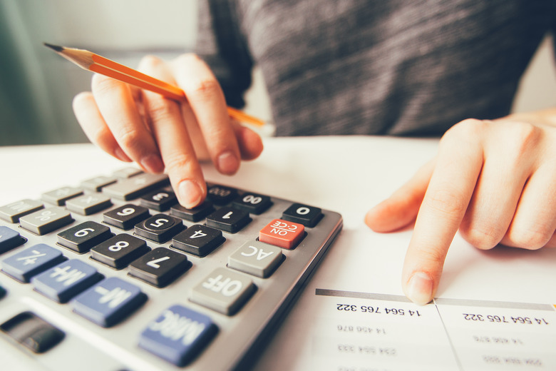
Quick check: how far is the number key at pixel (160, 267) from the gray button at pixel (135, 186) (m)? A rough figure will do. 0.06 m
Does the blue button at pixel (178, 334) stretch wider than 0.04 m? Nope
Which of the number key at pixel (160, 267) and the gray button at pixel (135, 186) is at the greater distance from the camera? The gray button
